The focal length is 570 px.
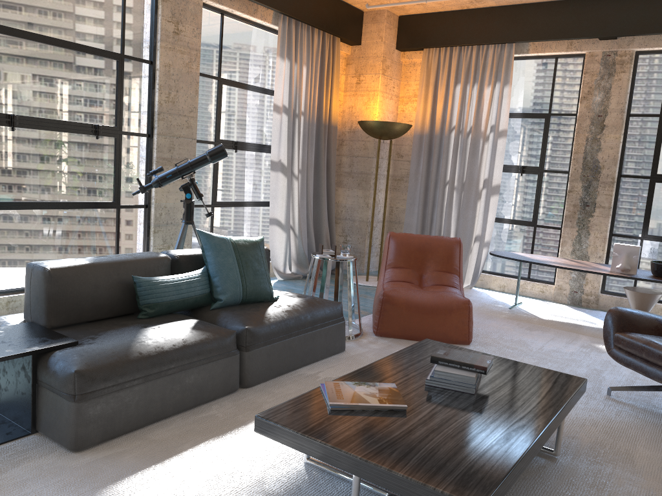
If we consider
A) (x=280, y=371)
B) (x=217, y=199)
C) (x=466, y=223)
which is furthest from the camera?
(x=466, y=223)

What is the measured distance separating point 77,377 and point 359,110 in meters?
5.42

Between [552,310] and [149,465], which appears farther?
[552,310]

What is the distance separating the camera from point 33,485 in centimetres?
215

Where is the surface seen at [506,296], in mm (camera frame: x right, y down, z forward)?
(1979, 543, 6463)

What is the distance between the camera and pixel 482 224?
6683 mm

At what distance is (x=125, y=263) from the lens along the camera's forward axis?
318cm

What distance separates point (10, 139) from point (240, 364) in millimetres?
2460

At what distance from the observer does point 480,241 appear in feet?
21.7

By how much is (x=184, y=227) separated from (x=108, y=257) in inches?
57.9

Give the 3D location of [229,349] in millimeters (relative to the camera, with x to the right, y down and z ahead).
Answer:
(-547, 543, 3079)

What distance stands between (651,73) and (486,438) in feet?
16.9

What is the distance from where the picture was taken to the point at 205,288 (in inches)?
136

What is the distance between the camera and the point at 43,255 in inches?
174

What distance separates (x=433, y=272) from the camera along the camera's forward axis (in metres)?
4.93

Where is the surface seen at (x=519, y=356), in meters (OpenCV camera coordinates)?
(1.40, 0.80, 4.25)

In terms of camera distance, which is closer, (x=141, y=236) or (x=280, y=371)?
(x=280, y=371)

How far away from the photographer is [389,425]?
2.19m

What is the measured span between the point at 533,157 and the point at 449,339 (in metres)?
3.08

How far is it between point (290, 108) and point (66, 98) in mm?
2427

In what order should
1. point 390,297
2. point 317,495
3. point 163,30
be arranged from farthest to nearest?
point 163,30, point 390,297, point 317,495

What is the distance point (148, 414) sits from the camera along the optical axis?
8.80 feet

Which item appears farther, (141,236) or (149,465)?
(141,236)
